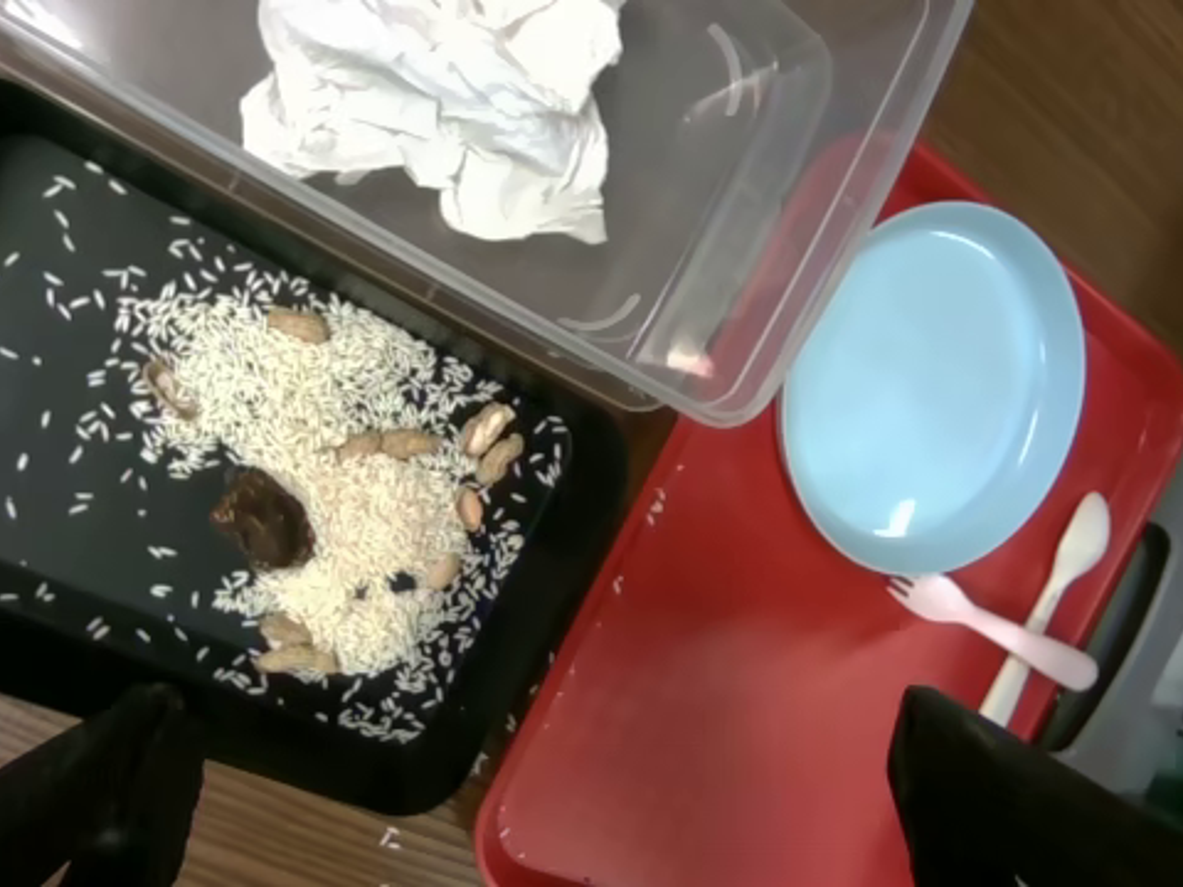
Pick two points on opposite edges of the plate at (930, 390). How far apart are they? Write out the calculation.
Physical size: about 18.6 cm
Edges: (846, 556), (1033, 232)
Apparent size = sqrt((1033 - 846)^2 + (556 - 232)^2) = 374 px
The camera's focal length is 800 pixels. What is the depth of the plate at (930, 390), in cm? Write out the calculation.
Depth = focal length * physical size / apparent size = 800 * 18.6 / 374 = 39.8 cm
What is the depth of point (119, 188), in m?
0.289
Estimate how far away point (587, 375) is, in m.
0.354
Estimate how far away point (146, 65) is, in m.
0.281
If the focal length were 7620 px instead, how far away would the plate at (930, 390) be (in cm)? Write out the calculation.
Depth = focal length * physical size / apparent size = 7620 * 18.6 / 374 = 379.0 cm
